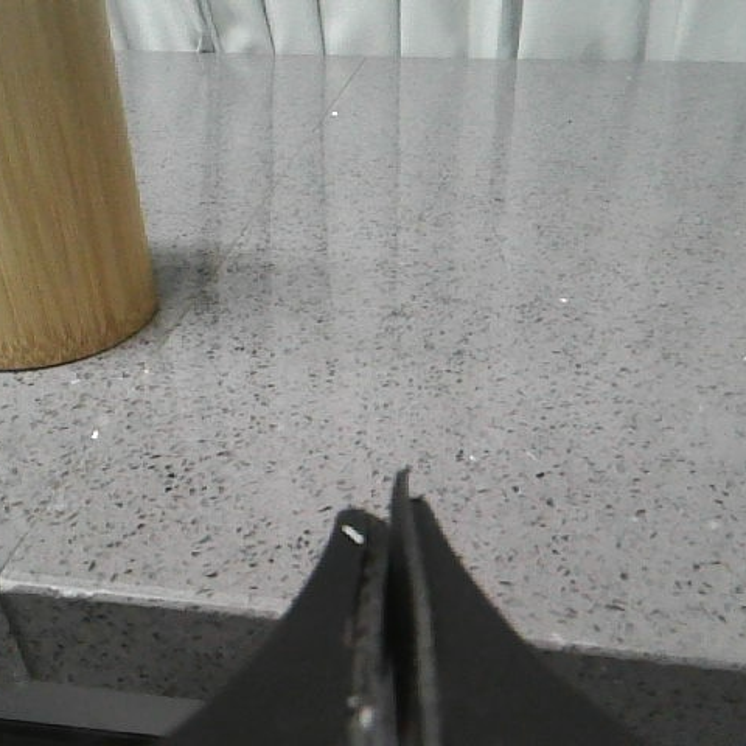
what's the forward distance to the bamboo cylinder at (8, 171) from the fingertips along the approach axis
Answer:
Roughly 0.139 m.
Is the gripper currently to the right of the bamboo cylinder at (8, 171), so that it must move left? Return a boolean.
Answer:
True
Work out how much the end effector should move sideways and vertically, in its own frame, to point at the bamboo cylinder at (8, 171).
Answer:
Left: 0.113 m, then up: 0.041 m.
